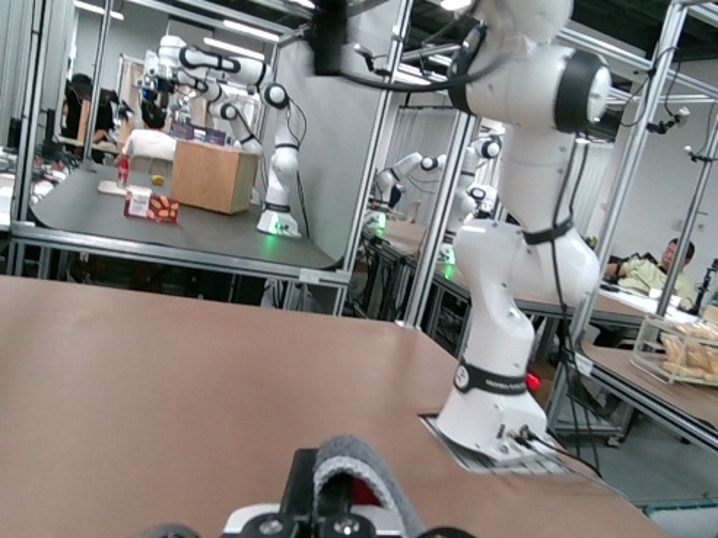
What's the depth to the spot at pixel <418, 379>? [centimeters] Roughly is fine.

131

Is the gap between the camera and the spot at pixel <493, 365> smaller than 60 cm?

No.

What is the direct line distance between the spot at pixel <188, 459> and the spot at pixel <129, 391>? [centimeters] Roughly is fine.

22

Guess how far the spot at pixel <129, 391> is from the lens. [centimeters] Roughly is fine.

94

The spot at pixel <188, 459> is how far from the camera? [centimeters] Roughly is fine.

79

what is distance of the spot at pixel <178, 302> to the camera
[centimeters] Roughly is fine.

148

